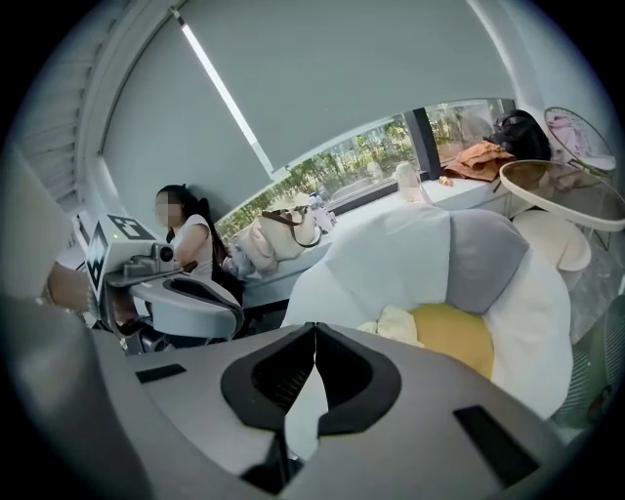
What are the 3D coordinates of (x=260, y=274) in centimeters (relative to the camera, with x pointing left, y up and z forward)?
(30.1, -12.5, 77.4)

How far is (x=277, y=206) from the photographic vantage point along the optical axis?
118.6cm

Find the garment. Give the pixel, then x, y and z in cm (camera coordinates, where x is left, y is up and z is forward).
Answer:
(397,322), at (-24.7, -21.1, 38.1)

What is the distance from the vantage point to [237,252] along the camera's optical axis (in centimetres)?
72.5

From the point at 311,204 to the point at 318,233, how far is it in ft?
0.508

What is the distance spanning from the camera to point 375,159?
0.916m

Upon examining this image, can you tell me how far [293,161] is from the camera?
678 mm

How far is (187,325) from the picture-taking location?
0.274 feet

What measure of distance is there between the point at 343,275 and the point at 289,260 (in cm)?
33.8

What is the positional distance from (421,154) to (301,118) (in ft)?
2.244

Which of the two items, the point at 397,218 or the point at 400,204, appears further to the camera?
the point at 400,204

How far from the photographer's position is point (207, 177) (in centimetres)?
73.5

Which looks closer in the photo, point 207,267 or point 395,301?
point 395,301

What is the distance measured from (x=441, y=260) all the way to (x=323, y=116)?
2.526ft

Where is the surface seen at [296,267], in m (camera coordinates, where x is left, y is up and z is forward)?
(0.101, -0.080, 0.784)

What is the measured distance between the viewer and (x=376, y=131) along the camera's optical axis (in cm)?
77.6

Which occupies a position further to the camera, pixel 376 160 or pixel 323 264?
pixel 376 160

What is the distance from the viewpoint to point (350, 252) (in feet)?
1.714
